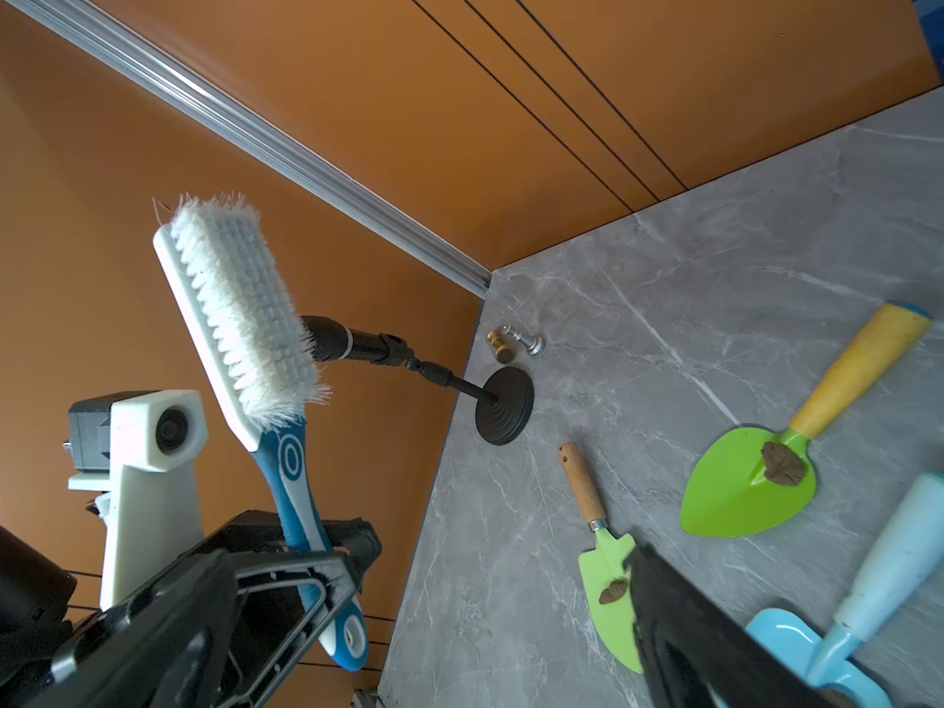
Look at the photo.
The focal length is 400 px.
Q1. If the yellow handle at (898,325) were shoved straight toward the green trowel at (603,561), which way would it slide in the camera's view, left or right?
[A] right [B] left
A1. B

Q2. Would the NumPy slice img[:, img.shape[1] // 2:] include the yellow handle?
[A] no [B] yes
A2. B

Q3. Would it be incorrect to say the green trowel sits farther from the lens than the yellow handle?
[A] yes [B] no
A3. B

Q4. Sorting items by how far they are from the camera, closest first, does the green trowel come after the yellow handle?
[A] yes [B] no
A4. A

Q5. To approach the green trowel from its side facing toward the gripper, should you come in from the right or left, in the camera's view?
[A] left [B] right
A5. A

